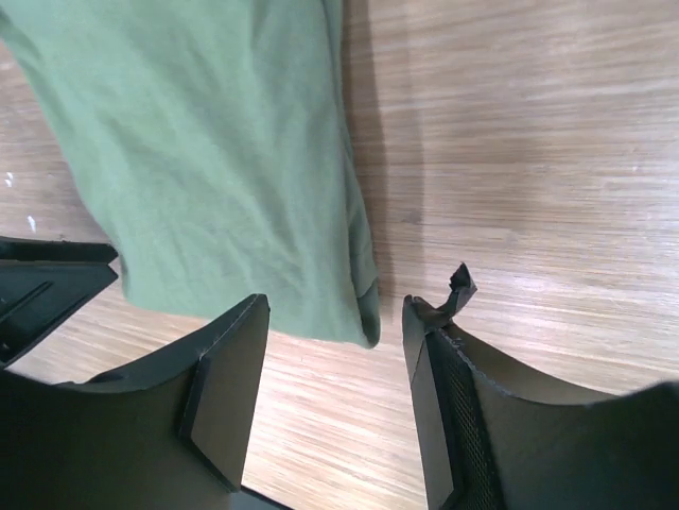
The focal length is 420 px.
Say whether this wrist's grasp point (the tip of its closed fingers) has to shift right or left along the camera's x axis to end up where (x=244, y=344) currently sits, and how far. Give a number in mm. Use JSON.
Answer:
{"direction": "left", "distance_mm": 24}

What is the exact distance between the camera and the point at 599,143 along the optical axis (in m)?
0.15

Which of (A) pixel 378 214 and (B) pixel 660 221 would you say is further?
(A) pixel 378 214

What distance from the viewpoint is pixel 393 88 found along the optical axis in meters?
0.18

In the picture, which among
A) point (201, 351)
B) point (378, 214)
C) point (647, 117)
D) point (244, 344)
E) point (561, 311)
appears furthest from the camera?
point (378, 214)

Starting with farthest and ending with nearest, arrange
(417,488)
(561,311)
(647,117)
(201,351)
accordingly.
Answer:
(417,488) > (561,311) > (647,117) > (201,351)

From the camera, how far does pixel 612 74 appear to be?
14.4cm

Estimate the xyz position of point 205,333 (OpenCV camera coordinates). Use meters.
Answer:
(-0.034, 0.019, 0.103)

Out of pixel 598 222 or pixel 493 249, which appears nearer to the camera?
pixel 598 222

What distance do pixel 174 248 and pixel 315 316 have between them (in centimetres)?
10.8

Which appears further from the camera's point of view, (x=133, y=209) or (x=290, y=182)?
(x=133, y=209)

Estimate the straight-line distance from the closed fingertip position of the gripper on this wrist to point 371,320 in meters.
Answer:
0.07

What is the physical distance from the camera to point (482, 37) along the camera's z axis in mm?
159

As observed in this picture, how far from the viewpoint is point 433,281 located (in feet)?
0.67

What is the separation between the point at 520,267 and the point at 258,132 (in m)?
0.14

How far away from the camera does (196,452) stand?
0.08 m

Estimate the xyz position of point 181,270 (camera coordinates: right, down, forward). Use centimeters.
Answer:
(-10.2, 1.0, 26.5)

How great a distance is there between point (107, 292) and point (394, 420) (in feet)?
0.87

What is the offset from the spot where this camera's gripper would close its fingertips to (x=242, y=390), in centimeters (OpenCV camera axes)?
(-2.4, 1.9, -3.7)

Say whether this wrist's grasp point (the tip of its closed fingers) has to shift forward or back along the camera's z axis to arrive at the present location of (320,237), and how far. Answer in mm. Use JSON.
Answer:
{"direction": "forward", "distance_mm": 47}

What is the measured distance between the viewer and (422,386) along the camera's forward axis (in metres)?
0.12

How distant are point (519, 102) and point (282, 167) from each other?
0.11 m

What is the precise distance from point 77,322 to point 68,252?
133 millimetres

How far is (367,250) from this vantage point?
0.20 metres

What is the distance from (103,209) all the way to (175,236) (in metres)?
0.08

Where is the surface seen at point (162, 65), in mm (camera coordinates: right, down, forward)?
(-95, -100, 219)

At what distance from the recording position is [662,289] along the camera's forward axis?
0.16m
